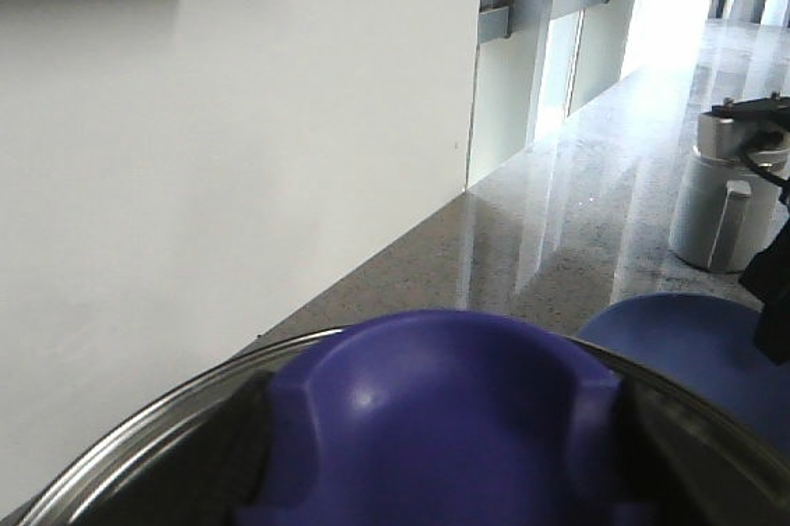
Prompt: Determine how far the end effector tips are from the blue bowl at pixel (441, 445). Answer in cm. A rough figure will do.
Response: 1

